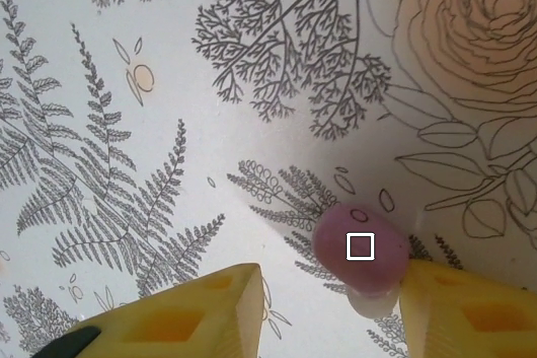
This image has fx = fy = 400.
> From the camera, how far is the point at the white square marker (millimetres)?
84
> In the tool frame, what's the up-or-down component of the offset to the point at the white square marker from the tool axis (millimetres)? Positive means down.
-14
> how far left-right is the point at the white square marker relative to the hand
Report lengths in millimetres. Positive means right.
+6
